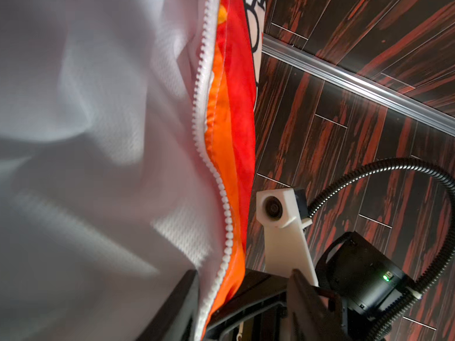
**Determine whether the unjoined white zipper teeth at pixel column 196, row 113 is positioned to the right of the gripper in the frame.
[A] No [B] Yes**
[A]

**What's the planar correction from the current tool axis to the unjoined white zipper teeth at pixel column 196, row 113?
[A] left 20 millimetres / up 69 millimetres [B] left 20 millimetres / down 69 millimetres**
[A]

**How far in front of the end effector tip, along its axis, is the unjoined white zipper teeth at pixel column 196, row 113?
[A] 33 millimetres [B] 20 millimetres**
[A]

